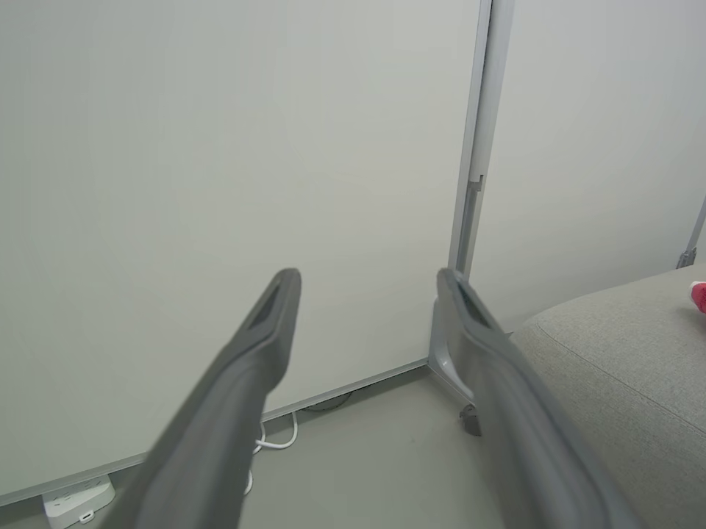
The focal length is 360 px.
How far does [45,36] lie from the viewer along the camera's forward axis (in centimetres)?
38.9

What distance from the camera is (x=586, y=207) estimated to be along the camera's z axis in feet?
2.95

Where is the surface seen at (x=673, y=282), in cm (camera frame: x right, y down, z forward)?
(56.2, 3.3, 57.8)

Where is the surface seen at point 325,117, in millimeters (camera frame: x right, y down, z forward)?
(-41, -225, 546)

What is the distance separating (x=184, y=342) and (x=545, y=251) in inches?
32.91

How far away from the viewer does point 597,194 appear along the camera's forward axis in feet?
2.94

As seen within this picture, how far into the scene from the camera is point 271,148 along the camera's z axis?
53.2cm

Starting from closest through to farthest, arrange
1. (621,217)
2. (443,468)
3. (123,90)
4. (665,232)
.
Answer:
(123,90) → (443,468) → (621,217) → (665,232)

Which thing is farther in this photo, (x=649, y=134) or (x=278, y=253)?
(x=649, y=134)

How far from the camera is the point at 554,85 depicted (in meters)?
0.70

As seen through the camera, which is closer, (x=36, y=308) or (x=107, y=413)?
(x=36, y=308)

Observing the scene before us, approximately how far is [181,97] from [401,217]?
39.4 cm

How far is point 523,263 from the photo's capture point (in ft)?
2.88

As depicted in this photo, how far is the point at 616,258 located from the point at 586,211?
282 mm

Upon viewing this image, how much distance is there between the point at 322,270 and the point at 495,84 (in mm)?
479

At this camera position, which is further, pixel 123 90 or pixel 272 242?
pixel 272 242

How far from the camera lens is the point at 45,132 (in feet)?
1.38

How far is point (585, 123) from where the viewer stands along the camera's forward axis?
78.2cm

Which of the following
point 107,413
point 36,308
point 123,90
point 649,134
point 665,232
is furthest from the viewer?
point 665,232

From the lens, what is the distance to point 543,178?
794 mm

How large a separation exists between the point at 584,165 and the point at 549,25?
34.9 cm

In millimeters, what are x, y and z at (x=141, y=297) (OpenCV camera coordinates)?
(-301, 46, 533)

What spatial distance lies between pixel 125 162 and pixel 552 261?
948 mm
